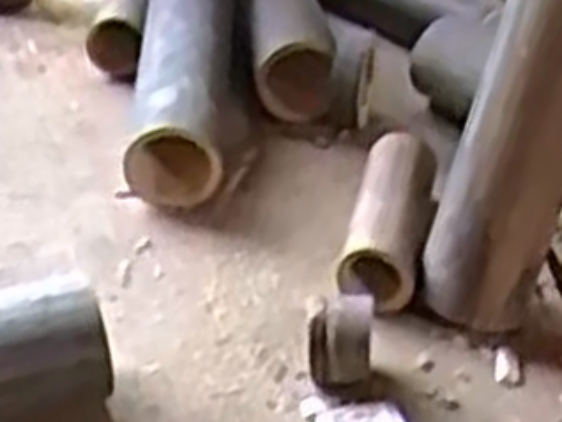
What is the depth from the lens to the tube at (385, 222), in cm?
96.8
